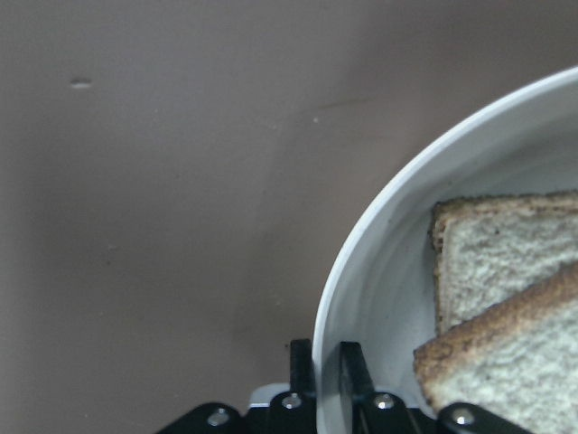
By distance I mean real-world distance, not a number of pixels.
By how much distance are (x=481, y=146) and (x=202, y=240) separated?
0.104 meters

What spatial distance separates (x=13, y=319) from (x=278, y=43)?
0.143 metres

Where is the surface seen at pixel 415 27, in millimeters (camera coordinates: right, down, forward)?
(41, -63, 137)

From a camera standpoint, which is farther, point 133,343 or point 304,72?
point 133,343

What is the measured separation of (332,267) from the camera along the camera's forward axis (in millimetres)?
158

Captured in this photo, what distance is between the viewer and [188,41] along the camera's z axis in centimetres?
13.6

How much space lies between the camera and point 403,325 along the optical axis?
160 mm

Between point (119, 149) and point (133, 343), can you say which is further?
point (133, 343)

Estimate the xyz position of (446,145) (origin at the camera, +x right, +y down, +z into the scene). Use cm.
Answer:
(5.3, -2.5, 14.4)

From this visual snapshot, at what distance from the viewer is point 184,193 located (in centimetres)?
15.0

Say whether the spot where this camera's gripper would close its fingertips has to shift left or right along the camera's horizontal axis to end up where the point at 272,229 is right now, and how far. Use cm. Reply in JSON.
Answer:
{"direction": "left", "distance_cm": 1.9}

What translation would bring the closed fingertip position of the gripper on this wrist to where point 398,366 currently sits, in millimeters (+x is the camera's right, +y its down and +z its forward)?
(29, 0, 3)

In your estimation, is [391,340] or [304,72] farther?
[391,340]

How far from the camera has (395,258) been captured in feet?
0.503

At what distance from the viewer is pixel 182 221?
0.499 ft

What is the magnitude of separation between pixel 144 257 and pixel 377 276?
0.285 feet

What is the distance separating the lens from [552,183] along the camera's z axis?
0.146 metres

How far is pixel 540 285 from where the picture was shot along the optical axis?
139 mm

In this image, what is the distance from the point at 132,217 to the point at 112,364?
0.206ft

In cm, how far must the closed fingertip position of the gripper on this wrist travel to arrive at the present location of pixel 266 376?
2.6

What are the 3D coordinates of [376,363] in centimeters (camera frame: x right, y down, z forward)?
(3.3, 5.7, 16.3)

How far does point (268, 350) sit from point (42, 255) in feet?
0.303

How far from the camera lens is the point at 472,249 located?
138 mm

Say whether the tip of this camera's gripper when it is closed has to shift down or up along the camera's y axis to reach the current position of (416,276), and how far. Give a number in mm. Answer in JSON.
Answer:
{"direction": "up", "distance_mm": 36}

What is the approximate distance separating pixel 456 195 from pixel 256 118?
0.074 m
